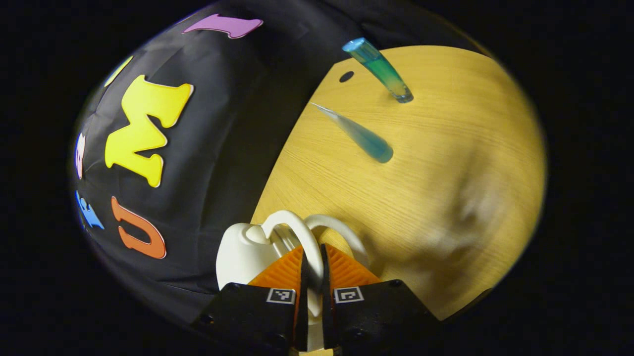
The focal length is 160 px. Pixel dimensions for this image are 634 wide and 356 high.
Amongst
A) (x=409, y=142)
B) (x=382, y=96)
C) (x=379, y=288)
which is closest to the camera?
(x=379, y=288)

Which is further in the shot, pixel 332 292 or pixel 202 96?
pixel 202 96

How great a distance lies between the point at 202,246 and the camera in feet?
1.368

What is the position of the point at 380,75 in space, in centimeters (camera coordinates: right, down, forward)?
(8.2, -15.3, 14.9)

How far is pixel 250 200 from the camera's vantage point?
469mm

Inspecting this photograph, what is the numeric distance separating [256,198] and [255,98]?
0.346 m

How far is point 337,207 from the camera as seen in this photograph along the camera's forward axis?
233 mm

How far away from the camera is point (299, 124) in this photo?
0.436 metres

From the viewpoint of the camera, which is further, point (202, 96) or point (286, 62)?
point (286, 62)

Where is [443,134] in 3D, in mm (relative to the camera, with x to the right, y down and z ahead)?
(156, -63, 138)

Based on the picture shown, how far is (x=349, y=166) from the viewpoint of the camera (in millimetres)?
243

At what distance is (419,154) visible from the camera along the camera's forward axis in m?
0.160

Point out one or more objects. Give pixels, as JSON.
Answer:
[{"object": "suitcase", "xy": [242, 252]}]

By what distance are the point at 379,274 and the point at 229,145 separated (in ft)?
1.488

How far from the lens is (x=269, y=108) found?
15.39 inches

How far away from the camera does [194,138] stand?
312 millimetres

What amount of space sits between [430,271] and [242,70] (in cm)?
58.6
